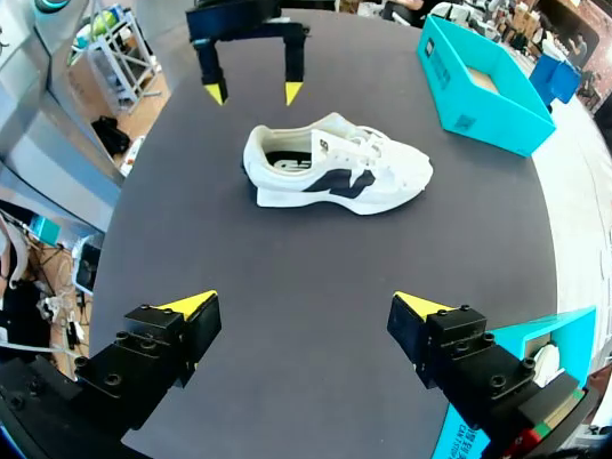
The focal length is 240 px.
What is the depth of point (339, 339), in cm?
29.5
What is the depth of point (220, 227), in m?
0.356
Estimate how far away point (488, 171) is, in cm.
40.6
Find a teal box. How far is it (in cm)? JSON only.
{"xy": [484, 94], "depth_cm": 32.1}
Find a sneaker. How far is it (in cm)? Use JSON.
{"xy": [336, 162], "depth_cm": 29.3}
